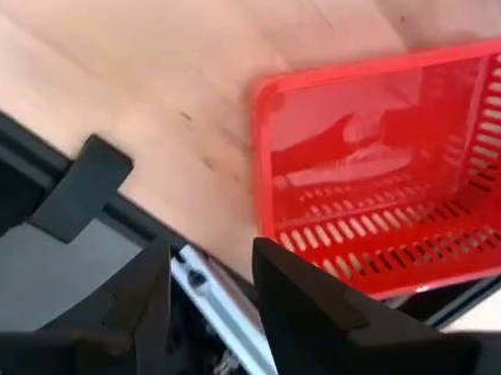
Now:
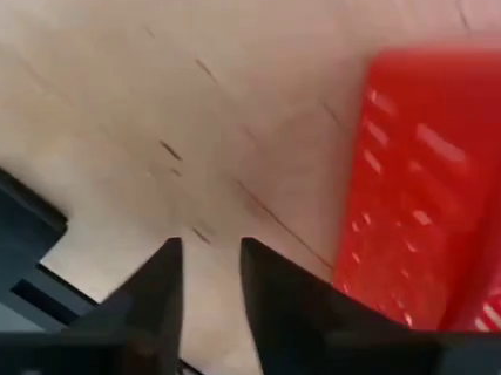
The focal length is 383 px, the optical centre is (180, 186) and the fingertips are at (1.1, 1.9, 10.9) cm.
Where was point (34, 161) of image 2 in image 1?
[114, 130]
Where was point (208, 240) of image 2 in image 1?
[213, 167]
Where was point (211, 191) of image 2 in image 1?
[211, 136]
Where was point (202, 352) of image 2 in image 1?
[217, 246]
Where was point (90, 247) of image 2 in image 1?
[145, 178]
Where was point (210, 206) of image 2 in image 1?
[211, 146]
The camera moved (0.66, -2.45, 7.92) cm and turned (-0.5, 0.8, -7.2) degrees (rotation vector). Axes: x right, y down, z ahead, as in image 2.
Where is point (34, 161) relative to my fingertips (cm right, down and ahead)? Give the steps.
Same point in image 1: (114, 130)
Lens distortion: small
With the camera's turn undone = (114, 130) rotated by (0.5, -0.8, 7.2) degrees = (116, 118)
Shift in x = 116 − 34 = 82 px
Pixels from centre = 116 − 180 = -64 px
Depth = (focal length × move right − pixels from centre × move ahead) / shift = (383 × 0.66 − (-64) × 7.92) / 82 = (252.78 − (-506.88)) / 82 = 759.66 / 82 = 9.3 cm
Right of the camera = (x − centre x) × depth / focal length = (34 − 180) × 9.3 / 383 = -3.5 cm
Down from the camera = (y − centre y) × depth / focal length = (161 − 186) × 9.3 / 383 = -0.6 cm
Offset = (right, down, depth) − fingertips = (-3.5, -0.6, 9.3) − (1.1, 1.9, 10.9) = (-4.6, -2.5, -1.6) cm
Would the fingertips close on that exact spot? no
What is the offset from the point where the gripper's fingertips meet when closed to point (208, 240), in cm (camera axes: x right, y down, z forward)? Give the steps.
Same point in image 1: (213, 167)
Lens distortion: small
With the camera's turn undone = (213, 167) rotated by (0.5, -0.8, 7.2) degrees = (210, 168)
Shift in y = 168 − 240 = -72 px
Pixels from centre = 168 − 186 = -18 px
Depth = (focal length × move down − pixels from centre × move ahead) / shift = (383 × (-2.45) − (-18) × 7.92) / (-72) = (-938.35 − (-142.56)) / (-72) = -795.79 / (-72) = 11.1 cm
Right of the camera = (x − centre x) × depth / focal length = (208 − 180) × 11.1 / 383 = 0.8 cm
Down from the camera = (y − centre y) × depth / focal length = (240 − 186) × 11.1 / 383 = 1.6 cm
Offset = (right, down, depth) − fingertips = (0.8, 1.6, 11.1) − (1.1, 1.9, 10.9) = (-0.3, -0.3, 0.2) cm
Would the fingertips close on that exact spot? yes
